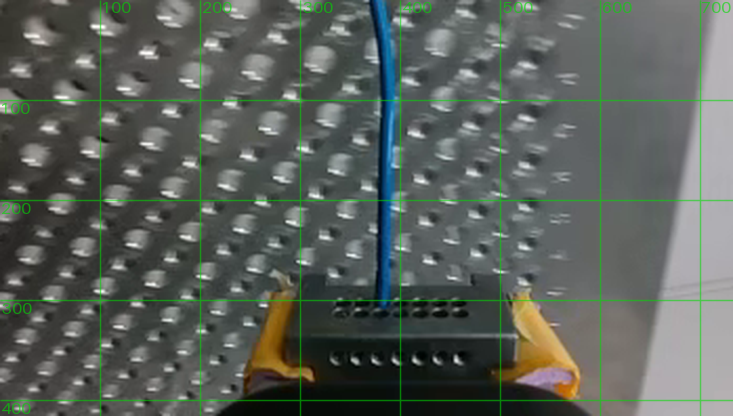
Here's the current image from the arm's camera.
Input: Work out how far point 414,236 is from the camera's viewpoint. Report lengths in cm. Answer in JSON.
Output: {"value_cm": 25.0}
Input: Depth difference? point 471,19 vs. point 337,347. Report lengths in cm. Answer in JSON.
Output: {"value_cm": 9.4}
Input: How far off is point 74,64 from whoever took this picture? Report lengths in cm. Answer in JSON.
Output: {"value_cm": 20.1}
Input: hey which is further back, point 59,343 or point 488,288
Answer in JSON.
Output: {"value": "point 59,343"}
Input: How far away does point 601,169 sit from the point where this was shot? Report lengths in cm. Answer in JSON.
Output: {"value_cm": 23.9}
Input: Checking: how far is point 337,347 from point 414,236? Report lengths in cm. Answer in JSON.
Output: {"value_cm": 14.4}
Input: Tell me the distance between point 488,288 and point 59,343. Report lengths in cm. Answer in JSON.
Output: {"value_cm": 21.5}
